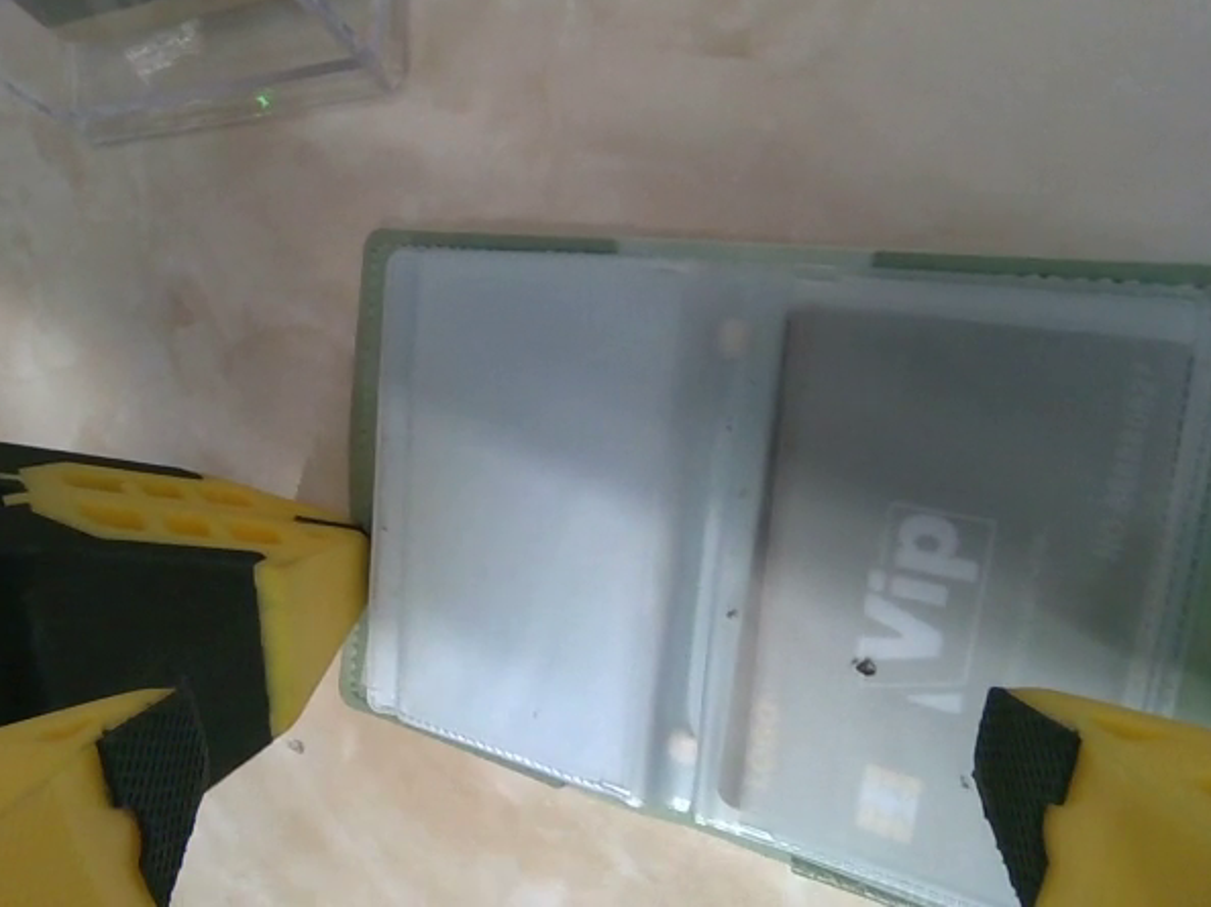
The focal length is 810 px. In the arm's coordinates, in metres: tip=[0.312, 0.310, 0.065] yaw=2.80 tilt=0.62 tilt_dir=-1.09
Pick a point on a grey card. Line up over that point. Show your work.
Grey card: pixel (995, 459)
Going straight down, the gripper lands at: (721, 622)
Offset right in the image ~ 0.042 m
Offset up in the image ~ 0.029 m
Image right, in the arm's axes = (cos(yaw), sin(yaw)) = (cos(2.80), sin(2.80)) = (-0.942, 0.335)
Image up, in the arm's axes = (-sin(yaw), cos(yaw)) = (-0.335, -0.942)
Move = offset right * image right + offset up * image up = 0.042 * (-0.942, 0.335) + 0.029 * (-0.335, -0.942) = (-0.049, -0.013) m
New position = tip + move = (0.312, 0.310) + (-0.049, -0.013) = (0.263, 0.297) m
Length of the move = sqrt((-0.049)**2 + (-0.013)**2) = 0.051 m
Lined up to begin with (within 0.02 m)? 0.051 >= 0.02, so no
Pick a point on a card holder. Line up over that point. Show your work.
Card holder: pixel (370, 541)
Going straight down, the gripper lands at: (721, 622)
Offset right in the image ~ -0.077 m
Offset up in the image ~ 0.008 m
Image right, in the arm's axes = (cos(yaw), sin(yaw)) = (cos(2.80), sin(2.80)) = (-0.942, 0.335)
Image up, in the arm's axes = (-sin(yaw), cos(yaw)) = (-0.335, -0.942)
Move = offset right * image right + offset up * image up = -0.077 * (-0.942, 0.335) + 0.008 * (-0.335, -0.942) = (0.070, -0.033) m
New position = tip + move = (0.312, 0.310) + (0.070, -0.033) = (0.382, 0.277) m
Length of the move = sqrt(0.070**2 + (-0.033)**2) = 0.077 m
Lined up to begin with (within 0.02 m)? 0.077 >= 0.02, so no
